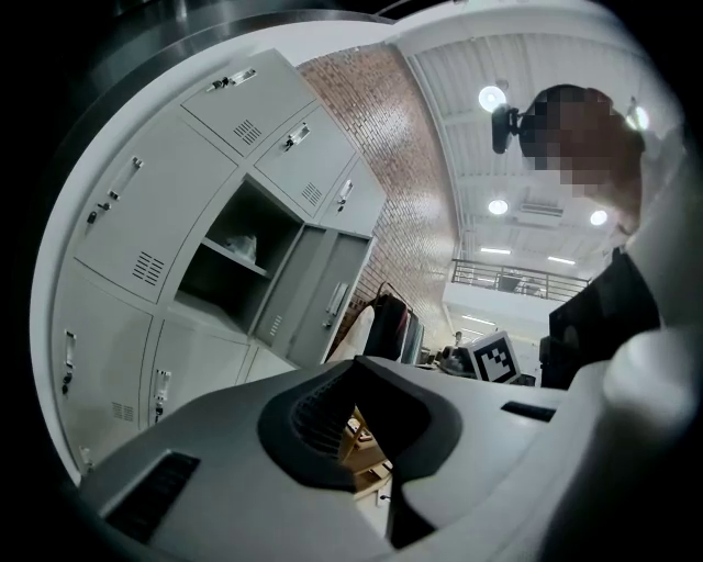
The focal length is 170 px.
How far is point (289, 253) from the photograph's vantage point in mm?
526

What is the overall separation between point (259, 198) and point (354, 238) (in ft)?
1.159

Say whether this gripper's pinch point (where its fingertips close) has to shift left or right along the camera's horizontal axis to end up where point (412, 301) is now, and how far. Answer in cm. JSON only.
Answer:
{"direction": "right", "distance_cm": 93.3}

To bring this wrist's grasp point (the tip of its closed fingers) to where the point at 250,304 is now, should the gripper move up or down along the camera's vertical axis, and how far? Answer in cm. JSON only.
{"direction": "down", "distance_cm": 3.8}

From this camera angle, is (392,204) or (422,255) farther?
(422,255)

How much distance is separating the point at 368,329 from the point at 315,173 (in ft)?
3.378

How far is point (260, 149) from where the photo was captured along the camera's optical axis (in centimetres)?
38.3

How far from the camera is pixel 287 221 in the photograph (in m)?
0.600

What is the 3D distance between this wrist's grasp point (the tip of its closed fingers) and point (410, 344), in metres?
1.539

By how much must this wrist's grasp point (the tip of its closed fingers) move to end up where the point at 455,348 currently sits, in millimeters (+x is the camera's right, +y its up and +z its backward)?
(143, -50, -104)

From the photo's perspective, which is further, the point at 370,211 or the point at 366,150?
the point at 366,150

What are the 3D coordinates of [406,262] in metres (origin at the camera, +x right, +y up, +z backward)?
(0.724, 0.229, -2.193)

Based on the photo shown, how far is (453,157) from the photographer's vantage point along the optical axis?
3.334m

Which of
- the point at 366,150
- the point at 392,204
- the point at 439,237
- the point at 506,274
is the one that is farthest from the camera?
the point at 506,274

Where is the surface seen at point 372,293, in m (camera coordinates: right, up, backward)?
(0.195, -0.143, -1.678)

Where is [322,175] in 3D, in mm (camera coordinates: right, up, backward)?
(-120, 400, -565)

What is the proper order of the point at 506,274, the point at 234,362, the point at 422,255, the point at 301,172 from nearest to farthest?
the point at 234,362 < the point at 301,172 < the point at 422,255 < the point at 506,274

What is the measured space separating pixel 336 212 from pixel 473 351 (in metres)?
0.647

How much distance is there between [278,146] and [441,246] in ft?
12.433

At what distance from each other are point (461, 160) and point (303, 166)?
16.187ft

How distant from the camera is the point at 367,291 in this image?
1598 mm

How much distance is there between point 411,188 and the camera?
2031 millimetres

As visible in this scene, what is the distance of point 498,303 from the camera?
11.487ft

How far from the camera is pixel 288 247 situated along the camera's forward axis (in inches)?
21.69

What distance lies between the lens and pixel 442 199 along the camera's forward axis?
128.52 inches

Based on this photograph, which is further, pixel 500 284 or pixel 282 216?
pixel 500 284

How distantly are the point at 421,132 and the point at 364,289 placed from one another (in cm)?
289.3
